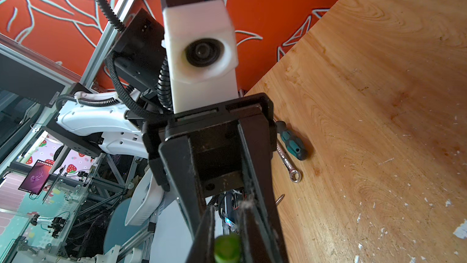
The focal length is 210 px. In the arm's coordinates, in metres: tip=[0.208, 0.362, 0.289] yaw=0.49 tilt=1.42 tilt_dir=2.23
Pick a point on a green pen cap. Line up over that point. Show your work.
Green pen cap: at (227, 255)
Spot straight below the gripper: (267, 236)
Gap right in the picture ≈ 0.009 m (measured parallel to the ground, though from here the point appears left of the landing spot)
Gap up in the picture ≈ -0.016 m
Picture right, in the arm's axes = (cos(yaw), sin(yaw)) = (cos(0.49), sin(0.49)) = (0.882, 0.471)
Picture up, in the arm's axes = (-sin(yaw), cos(yaw)) = (-0.471, 0.882)
Move = gap right × picture right + gap up × picture up = 0.009 × (0.882, 0.471) + (-0.016) × (-0.471, 0.882) = (0.015, -0.010) m
Target = tip + move = (0.208, 0.362) + (0.015, -0.010) = (0.223, 0.352) m
Length of the move = √(0.015² + (-0.010)²) = 0.018 m
Already lined up (within 0.02 m)? 0.018 < 0.02, so yes
